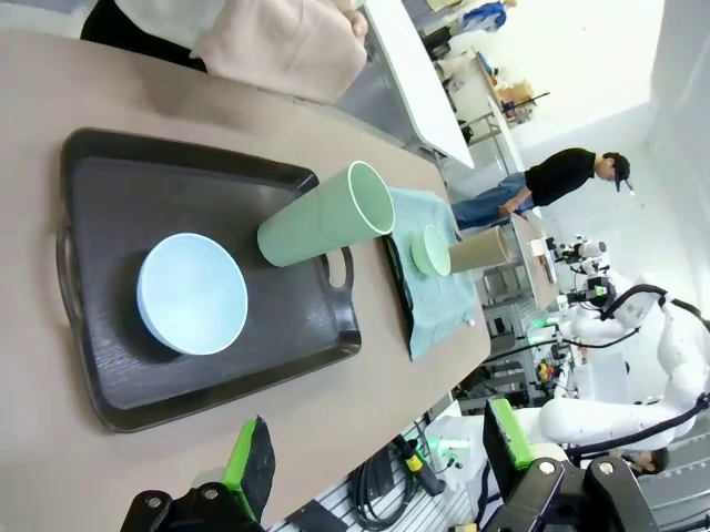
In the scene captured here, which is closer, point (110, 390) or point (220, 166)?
point (110, 390)

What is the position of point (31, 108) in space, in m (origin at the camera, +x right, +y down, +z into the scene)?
(-0.321, -0.169, 0.292)

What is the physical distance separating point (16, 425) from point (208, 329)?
0.208 m

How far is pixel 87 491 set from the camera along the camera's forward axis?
25.6cm

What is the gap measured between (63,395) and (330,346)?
401 millimetres

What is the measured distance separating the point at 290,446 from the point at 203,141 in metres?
0.432

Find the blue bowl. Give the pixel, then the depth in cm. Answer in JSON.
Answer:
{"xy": [190, 294], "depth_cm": 37.4}

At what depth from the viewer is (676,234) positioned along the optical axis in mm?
3179

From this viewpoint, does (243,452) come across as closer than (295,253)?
Yes

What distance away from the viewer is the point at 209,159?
48.4 cm

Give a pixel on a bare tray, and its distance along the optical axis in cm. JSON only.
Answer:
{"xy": [111, 211], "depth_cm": 36.4}

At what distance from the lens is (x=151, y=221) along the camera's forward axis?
0.407 meters

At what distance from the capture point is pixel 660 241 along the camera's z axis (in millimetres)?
3277

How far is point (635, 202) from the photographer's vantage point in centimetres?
340.4

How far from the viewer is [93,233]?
0.339 m

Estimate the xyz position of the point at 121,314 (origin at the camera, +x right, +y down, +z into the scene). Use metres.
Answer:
(-0.219, 0.038, 0.347)

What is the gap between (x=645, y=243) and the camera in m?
3.374

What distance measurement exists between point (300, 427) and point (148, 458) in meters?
0.241

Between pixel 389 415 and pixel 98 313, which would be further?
pixel 389 415
